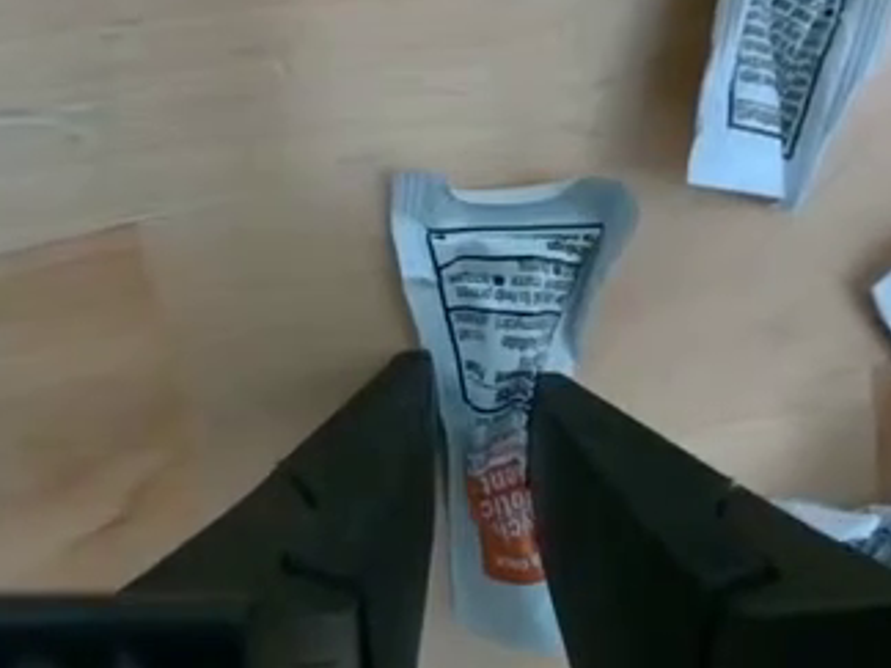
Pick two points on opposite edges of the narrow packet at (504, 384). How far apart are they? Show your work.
True size ≈ 5.8 cm
Edge pixels: (494, 636), (513, 189)
Size in the image = √((513 − 494)² + (636 − 189)²) = 447 px
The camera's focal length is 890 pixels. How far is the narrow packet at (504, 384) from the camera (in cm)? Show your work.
Distance from the camera = focal length × true size / size in the image = 890 × 5.8 / 447 = 11.5 cm
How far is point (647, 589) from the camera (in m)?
0.068
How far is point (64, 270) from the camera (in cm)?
9.8
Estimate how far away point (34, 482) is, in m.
0.101
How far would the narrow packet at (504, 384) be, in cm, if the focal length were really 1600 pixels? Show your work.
Distance from the camera = focal length × true size / size in the image = 1600 × 5.8 / 447 = 20.8 cm
